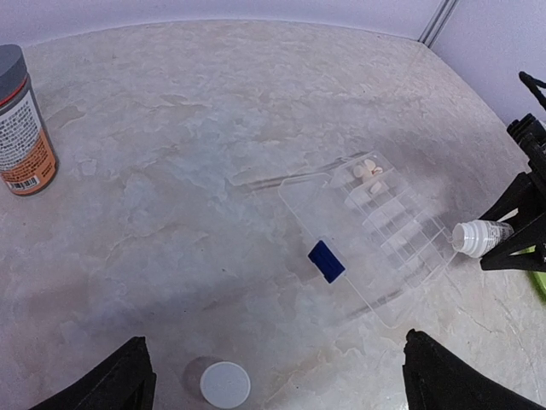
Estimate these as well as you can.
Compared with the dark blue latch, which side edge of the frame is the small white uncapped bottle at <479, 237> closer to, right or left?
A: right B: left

A

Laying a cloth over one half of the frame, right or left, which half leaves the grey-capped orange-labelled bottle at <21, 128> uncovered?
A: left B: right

B

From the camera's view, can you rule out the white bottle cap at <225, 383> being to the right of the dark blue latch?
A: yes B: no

A

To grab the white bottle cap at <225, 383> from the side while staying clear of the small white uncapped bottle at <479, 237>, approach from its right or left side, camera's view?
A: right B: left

B

